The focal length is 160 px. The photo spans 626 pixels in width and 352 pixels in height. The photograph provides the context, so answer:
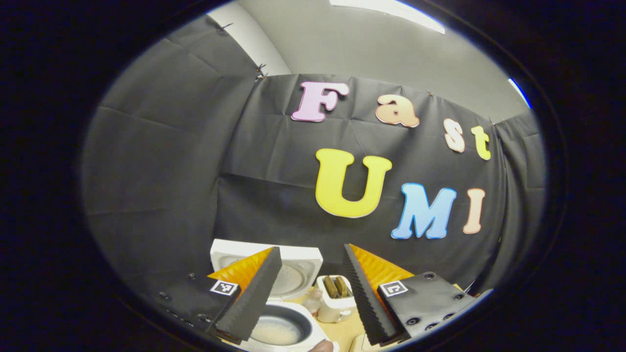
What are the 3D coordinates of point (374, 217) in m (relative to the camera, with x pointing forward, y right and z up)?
(0.683, 0.291, -0.209)

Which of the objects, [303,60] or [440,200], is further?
[303,60]

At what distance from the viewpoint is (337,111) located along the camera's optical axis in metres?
0.806

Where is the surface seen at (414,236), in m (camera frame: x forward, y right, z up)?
(0.621, 0.517, -0.334)

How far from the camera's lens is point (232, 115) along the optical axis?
82.4 centimetres

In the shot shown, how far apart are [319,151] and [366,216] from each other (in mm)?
427

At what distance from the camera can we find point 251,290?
6.7 centimetres

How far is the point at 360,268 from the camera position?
0.093 metres

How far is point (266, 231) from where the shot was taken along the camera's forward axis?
0.745m

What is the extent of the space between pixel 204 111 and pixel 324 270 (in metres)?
1.137

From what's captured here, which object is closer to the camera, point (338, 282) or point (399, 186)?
point (338, 282)

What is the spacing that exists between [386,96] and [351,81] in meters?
0.265

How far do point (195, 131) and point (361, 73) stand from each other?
2715 mm

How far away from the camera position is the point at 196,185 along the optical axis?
63.9 centimetres

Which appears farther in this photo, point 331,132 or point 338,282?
point 331,132

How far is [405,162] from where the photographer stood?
68.0 cm

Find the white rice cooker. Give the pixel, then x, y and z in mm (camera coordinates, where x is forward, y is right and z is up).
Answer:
(293, 274), at (326, -51, -275)

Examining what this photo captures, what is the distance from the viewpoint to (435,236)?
567mm
